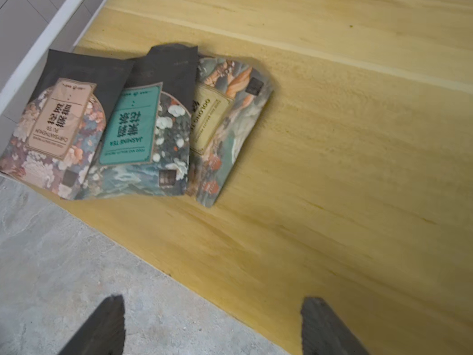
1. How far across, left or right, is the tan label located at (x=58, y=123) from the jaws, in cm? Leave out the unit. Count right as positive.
-10
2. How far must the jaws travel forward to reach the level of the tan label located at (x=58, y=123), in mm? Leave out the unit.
116
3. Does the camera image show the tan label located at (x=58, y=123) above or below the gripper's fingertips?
above
